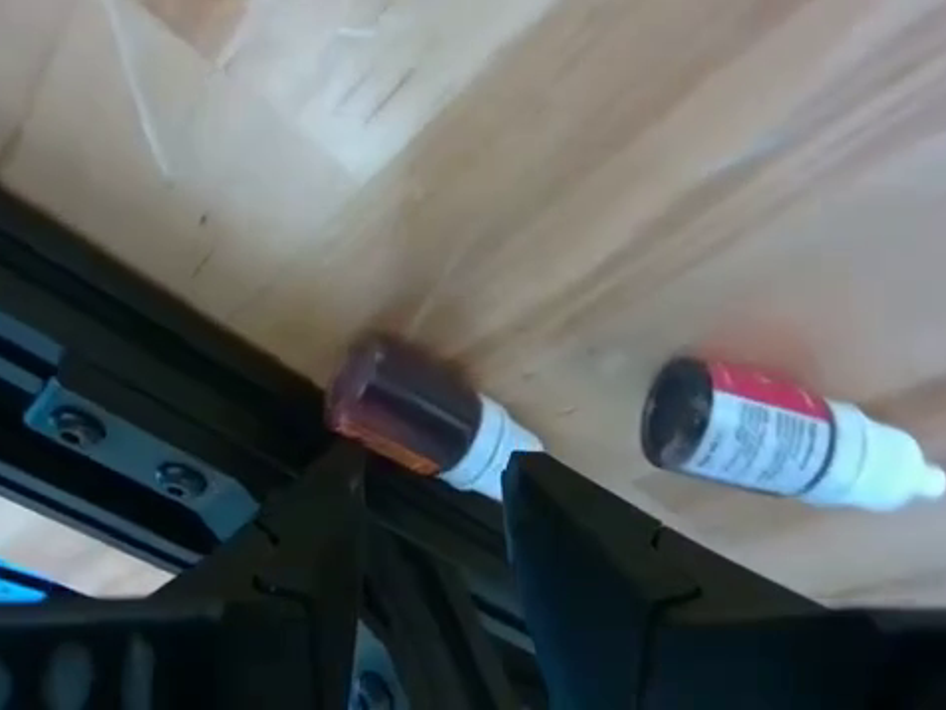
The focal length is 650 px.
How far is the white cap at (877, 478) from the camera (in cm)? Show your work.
Physical size ≈ 1.5 cm
Edges: (868, 508), (893, 429)
Apparent size = √((893 − 868)² + (508 − 429)²) = 83 px
Distance from the camera = focal length × physical size / apparent size = 650 × 1.5 / 83 = 11.7 cm
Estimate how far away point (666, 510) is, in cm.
15.9
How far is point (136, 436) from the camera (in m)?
0.109
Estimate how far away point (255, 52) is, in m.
0.089
